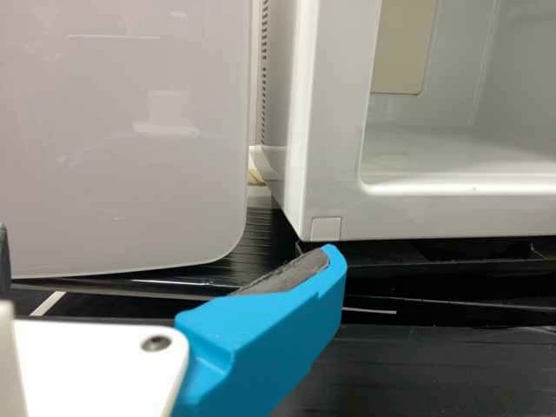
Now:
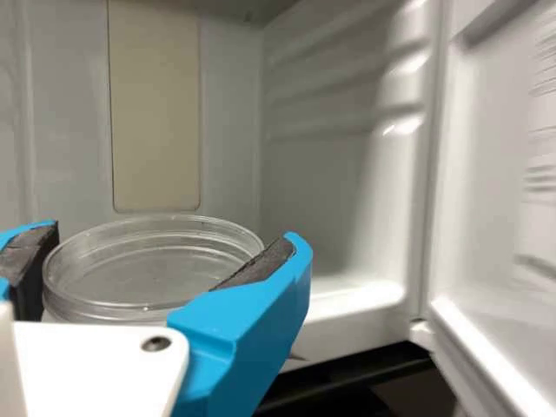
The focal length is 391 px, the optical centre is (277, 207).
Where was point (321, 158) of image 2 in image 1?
out of view
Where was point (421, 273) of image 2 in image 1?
out of view
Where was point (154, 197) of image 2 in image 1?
[385, 79]
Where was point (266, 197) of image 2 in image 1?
[494, 85]
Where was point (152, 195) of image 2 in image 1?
[384, 77]
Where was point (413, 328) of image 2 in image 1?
out of view
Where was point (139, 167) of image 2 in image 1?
[378, 47]
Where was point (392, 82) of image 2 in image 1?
out of view
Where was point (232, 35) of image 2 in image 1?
out of view
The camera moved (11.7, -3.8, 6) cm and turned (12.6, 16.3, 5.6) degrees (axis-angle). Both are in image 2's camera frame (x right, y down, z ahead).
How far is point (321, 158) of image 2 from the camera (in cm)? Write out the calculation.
Match in image 1: out of view, so can't triangulate
Depth: about 38.4 cm
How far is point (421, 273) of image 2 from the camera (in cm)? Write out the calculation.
Match in image 1: out of view, so can't triangulate
Depth: about 28.8 cm
